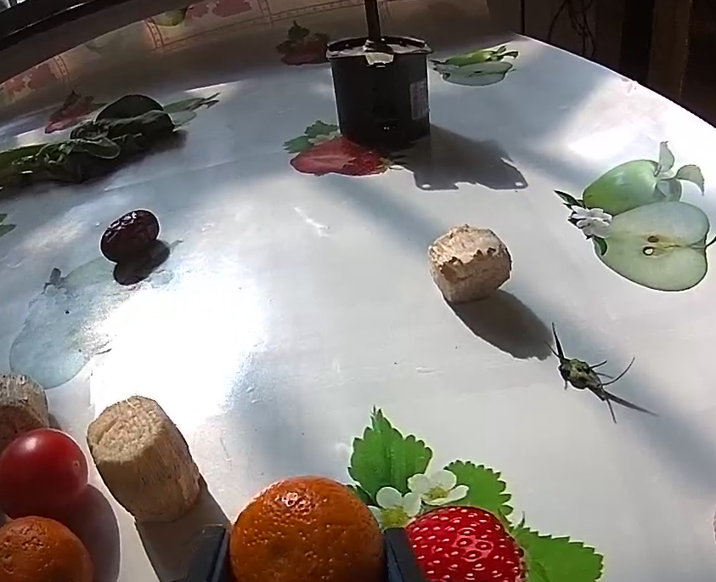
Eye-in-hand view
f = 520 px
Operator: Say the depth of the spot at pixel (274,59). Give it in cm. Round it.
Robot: 51 cm
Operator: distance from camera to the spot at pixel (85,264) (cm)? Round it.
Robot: 25 cm
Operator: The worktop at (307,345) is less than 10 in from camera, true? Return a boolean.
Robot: true
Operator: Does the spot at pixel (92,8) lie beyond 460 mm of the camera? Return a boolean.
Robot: true
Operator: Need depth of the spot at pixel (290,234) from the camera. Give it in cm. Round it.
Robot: 24 cm
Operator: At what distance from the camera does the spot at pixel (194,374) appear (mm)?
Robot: 177 mm
